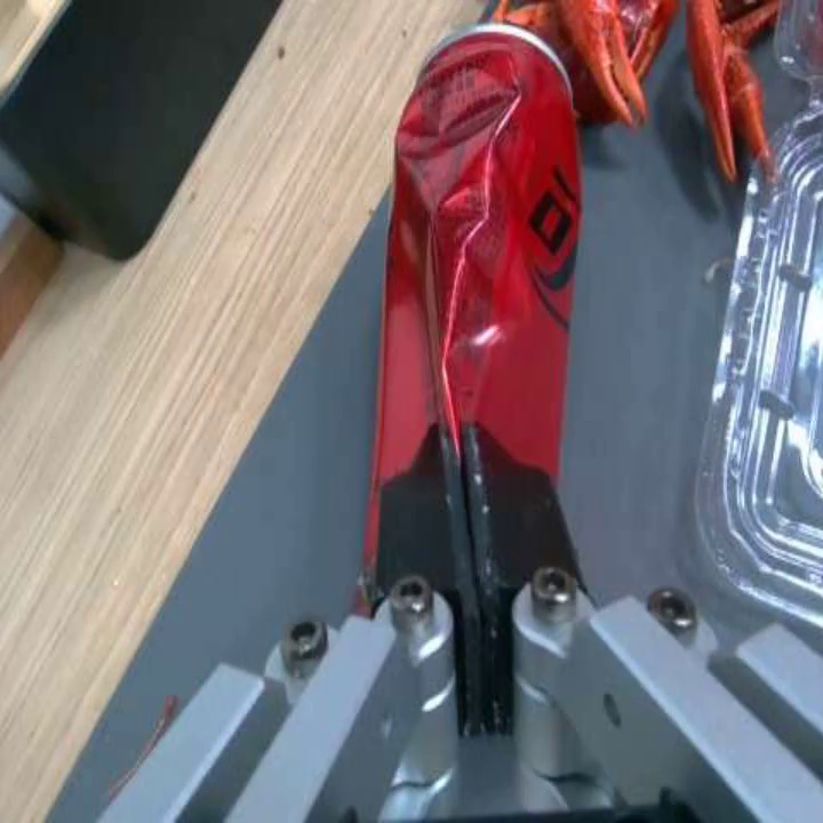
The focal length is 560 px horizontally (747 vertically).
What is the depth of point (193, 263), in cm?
28.4
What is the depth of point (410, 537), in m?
0.12
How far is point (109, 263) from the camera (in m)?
0.31
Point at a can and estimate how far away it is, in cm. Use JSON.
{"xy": [486, 178], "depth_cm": 16.3}
